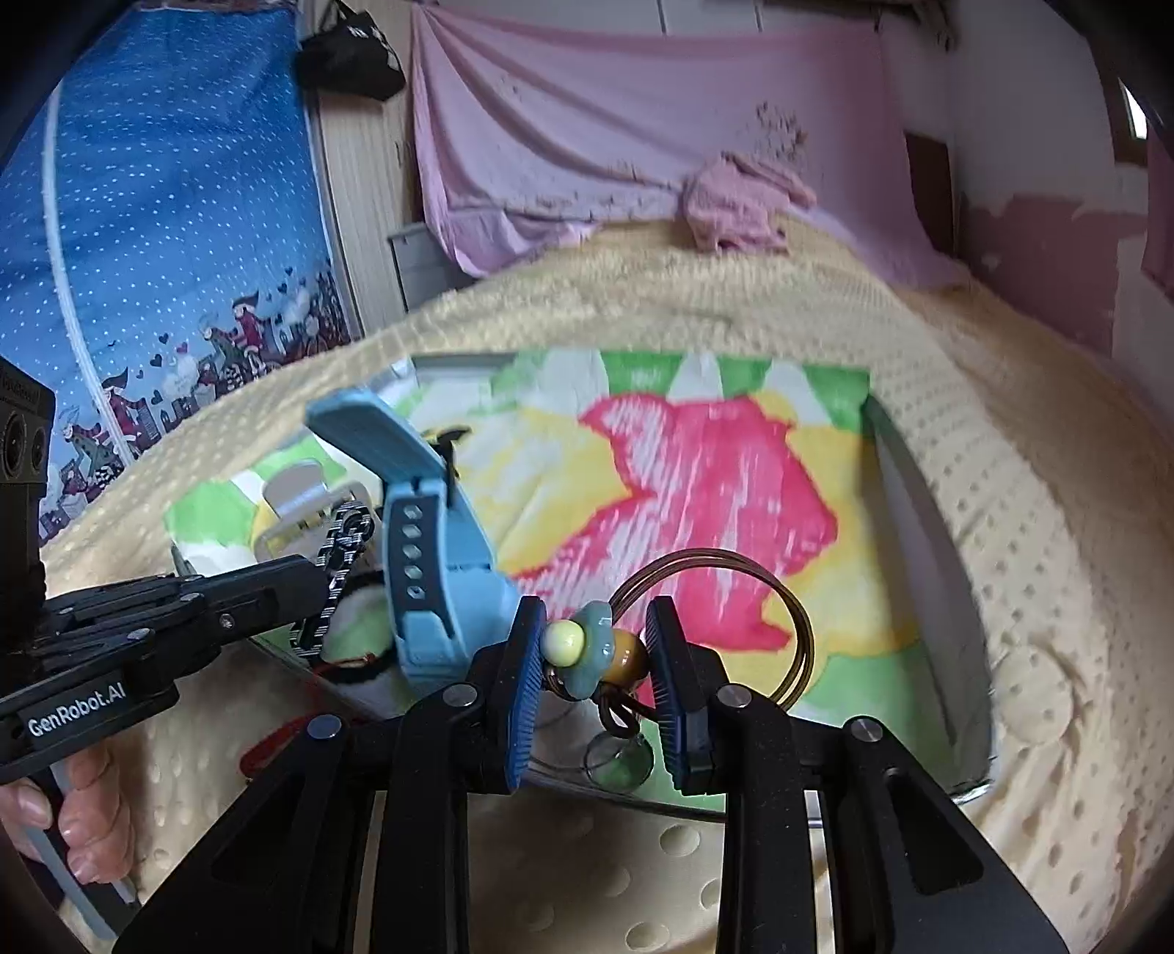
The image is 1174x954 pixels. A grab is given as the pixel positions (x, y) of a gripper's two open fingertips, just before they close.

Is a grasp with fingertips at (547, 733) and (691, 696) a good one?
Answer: No

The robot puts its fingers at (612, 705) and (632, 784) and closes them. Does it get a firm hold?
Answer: No

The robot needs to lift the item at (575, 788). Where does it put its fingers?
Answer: [[561, 757], [578, 842]]

